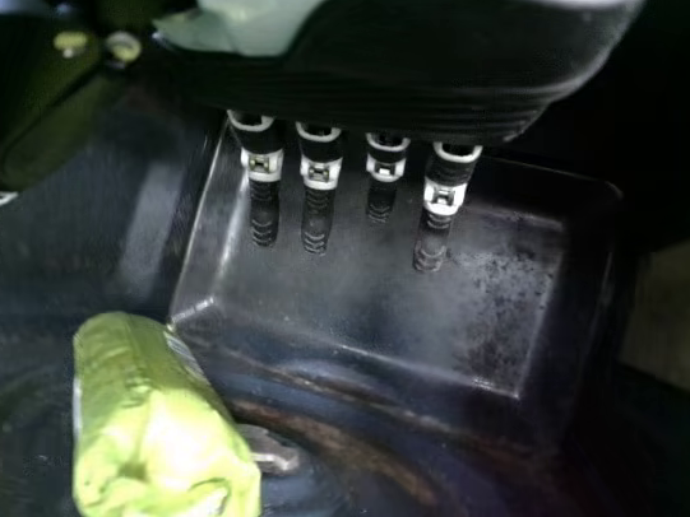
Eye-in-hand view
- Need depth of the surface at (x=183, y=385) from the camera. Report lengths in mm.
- roughly 134 mm
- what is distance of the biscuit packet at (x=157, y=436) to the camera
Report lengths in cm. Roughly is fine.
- roughly 12 cm
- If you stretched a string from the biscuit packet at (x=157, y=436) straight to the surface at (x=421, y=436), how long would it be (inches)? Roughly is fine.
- roughly 8 in
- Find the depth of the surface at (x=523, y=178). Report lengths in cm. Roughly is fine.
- roughly 30 cm
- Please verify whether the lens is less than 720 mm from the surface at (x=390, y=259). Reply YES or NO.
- YES
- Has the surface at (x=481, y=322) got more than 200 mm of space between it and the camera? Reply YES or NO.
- YES
